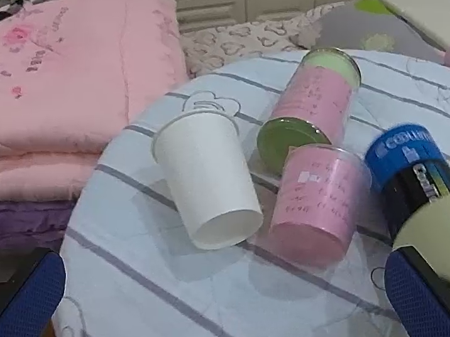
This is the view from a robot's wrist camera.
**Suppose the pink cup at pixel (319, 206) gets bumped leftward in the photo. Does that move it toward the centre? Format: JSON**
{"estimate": "yes"}

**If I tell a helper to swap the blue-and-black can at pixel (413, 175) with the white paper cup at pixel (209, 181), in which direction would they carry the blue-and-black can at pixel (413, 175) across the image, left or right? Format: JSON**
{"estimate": "left"}

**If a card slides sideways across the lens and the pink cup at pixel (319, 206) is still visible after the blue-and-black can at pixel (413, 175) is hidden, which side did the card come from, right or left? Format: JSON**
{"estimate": "right"}

